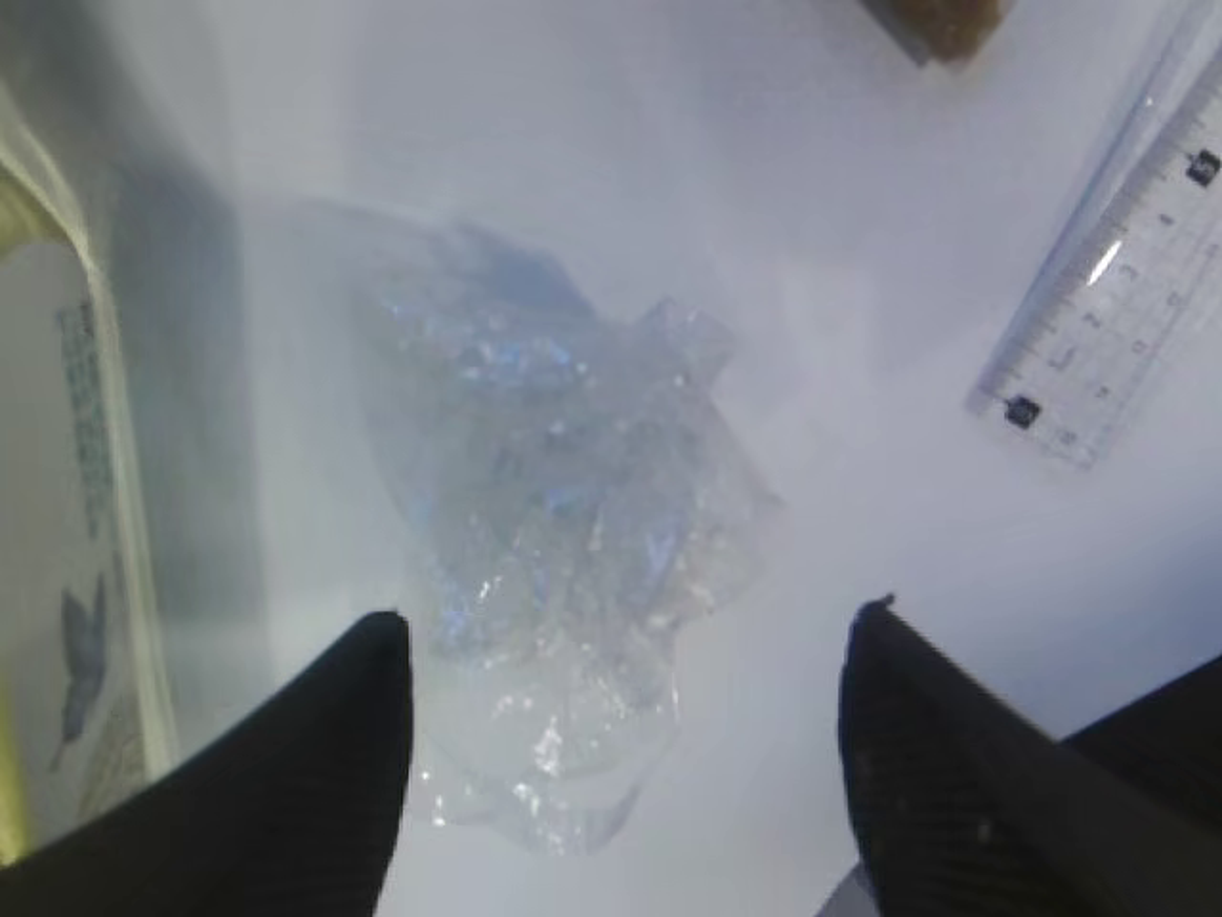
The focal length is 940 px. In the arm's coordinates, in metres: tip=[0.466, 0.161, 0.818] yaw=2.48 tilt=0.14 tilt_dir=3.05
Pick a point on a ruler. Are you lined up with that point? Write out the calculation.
Ruler: at (1127, 287)
Going straight down, the gripper lands at: (593, 520)
Error right in the picture ≈ 0.096 m
Error up in the picture ≈ 0.041 m
Picture right, in the arm's axes = (cos(yaw), sin(yaw)) = (cos(2.48), sin(2.48)) = (-0.789, 0.614)
Picture up, in the arm's axes = (-sin(yaw), cos(yaw)) = (-0.614, -0.789)
Move = error right * picture right + error up * picture up = 0.096 * (-0.789, 0.614) + 0.041 * (-0.614, -0.789) = (-0.101, 0.027) m
Target = tip + move = (0.466, 0.161) + (-0.101, 0.027) = (0.365, 0.188) m
Length of the move = sqrt((-0.101)^2 + 0.027^2) = 0.105 m
Lined up (within 0.02 m)? 0.105 >= 0.02, so no
